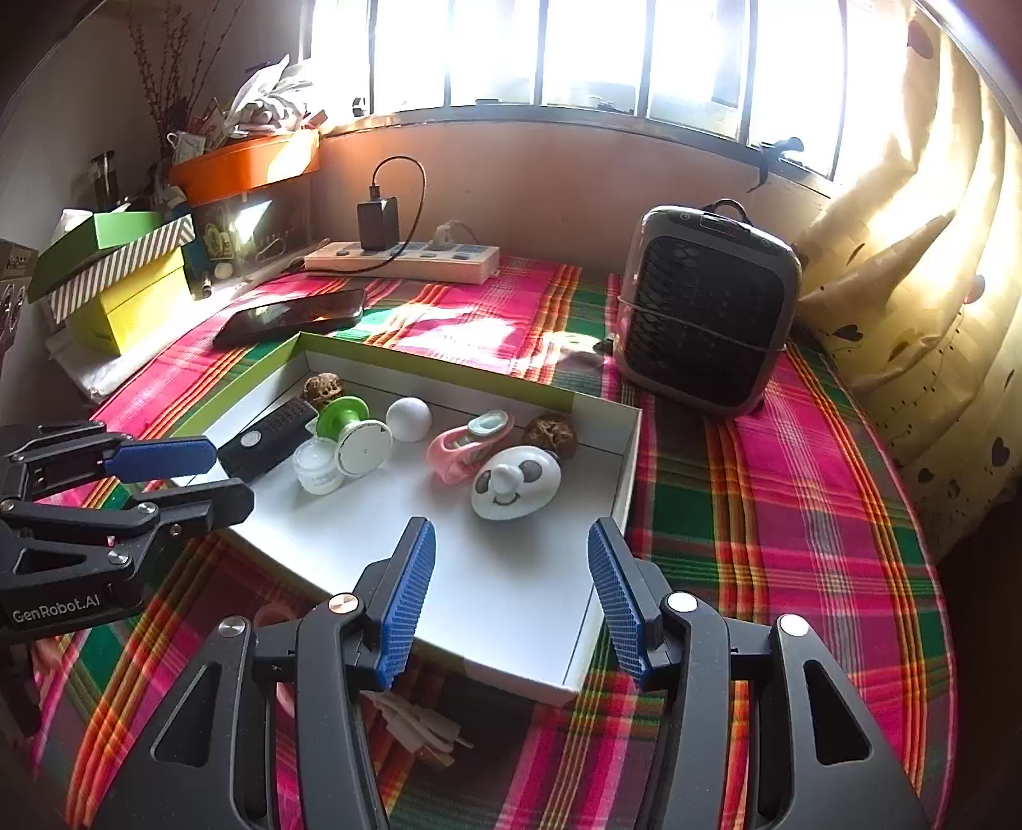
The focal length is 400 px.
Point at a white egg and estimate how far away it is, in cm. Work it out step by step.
Position in the image: (409, 419)
Edges: (386, 420), (431, 420)
Size in the image = 431 − 386 = 45 px
Physical size ≈ 2.6 cm
Depth = focal length × physical size / size in the image = 400 × 2.6 / 45 = 23.1 cm
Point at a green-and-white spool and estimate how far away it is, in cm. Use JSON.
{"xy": [355, 435], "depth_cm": 18.6}
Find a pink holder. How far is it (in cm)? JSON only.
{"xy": [467, 444], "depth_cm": 19.6}
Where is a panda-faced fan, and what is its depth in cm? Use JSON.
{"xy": [515, 482], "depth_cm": 17.6}
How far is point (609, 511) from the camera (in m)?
0.193
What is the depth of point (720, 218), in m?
0.194
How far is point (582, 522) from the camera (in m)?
0.188
